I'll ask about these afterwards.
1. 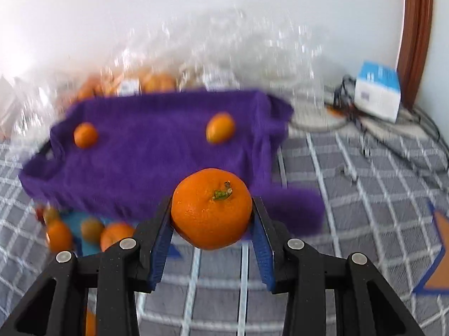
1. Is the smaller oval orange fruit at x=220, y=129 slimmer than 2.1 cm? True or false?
false
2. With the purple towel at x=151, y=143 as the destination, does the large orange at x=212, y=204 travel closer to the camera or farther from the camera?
farther
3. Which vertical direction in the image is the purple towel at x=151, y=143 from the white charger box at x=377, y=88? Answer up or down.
down
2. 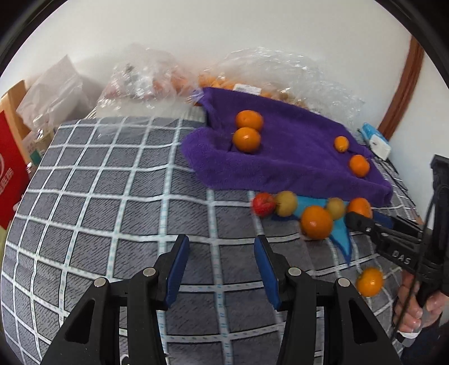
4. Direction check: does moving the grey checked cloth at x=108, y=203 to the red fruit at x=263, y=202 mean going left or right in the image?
right
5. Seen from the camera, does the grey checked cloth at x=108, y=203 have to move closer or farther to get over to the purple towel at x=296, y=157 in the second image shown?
farther
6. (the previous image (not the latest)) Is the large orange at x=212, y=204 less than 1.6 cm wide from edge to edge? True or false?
false
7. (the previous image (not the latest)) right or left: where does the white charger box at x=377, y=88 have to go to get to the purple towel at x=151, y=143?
left
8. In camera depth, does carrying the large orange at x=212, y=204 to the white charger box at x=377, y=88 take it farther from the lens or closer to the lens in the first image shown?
farther
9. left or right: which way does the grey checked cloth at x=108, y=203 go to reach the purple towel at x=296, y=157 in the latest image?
right
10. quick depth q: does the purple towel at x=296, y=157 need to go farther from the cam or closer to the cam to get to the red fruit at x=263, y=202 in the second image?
closer
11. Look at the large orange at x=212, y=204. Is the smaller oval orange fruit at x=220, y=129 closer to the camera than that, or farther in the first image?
farther
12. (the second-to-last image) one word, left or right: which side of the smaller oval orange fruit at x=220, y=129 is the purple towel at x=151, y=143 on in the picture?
left
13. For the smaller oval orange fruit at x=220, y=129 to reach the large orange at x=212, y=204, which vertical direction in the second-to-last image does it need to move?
down
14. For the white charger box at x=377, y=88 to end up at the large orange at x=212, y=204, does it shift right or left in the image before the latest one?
left
